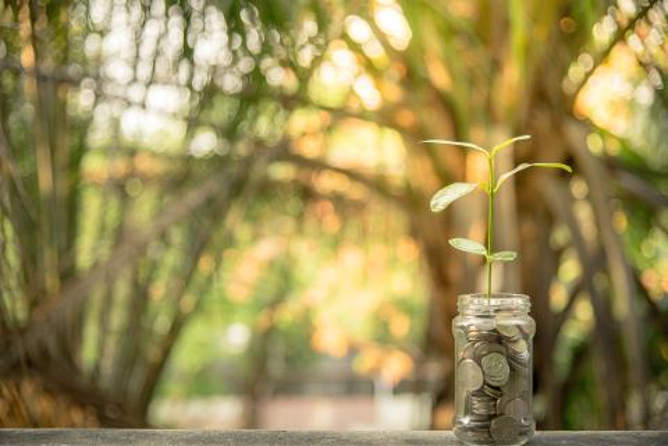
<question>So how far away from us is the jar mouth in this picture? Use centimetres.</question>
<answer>107.2</answer>
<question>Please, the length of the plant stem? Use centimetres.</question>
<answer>11.0</answer>
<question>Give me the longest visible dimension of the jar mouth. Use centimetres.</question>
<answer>5.8</answer>
